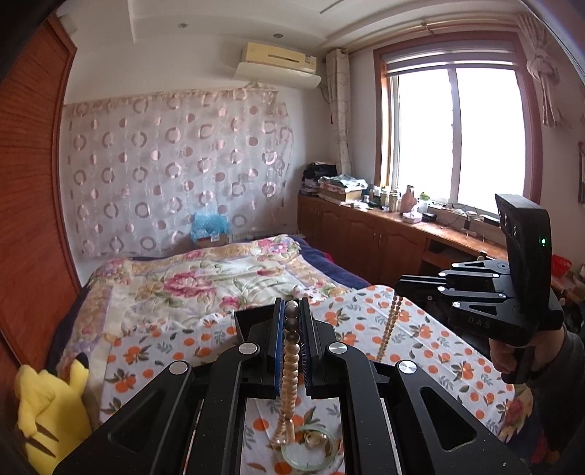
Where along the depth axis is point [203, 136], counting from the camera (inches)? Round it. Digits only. 69
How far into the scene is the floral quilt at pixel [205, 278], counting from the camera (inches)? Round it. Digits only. 45
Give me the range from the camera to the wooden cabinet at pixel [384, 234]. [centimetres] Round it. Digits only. 153
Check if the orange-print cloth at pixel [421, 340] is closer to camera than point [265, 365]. No
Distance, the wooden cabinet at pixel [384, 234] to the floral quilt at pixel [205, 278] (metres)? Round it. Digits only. 1.23
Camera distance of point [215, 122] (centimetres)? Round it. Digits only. 175
